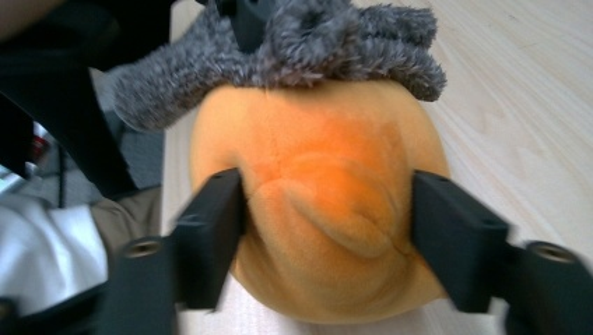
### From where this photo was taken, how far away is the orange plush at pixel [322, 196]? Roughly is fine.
8 centimeters

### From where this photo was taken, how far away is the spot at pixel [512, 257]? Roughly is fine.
6 centimeters

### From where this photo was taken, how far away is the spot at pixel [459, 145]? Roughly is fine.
21 centimeters

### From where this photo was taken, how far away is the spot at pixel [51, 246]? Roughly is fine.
26 centimeters

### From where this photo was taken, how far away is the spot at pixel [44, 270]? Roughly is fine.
24 centimeters

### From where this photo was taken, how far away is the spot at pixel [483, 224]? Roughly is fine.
6 centimeters

